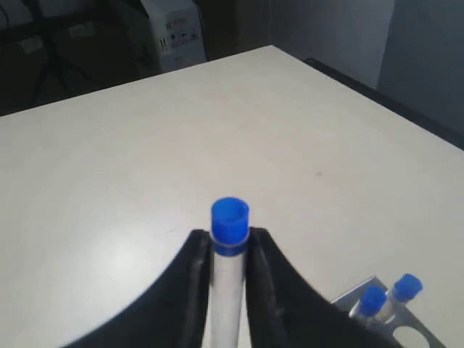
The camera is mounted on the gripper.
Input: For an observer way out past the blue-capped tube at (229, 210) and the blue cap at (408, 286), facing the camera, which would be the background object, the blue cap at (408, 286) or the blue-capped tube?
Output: the blue-capped tube
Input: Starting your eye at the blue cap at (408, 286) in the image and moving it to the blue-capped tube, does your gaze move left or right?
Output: left
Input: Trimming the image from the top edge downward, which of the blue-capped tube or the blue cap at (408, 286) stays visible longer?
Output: the blue cap
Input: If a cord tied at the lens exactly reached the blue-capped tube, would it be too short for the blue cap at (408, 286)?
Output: yes
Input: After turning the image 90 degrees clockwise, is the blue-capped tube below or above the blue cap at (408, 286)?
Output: above
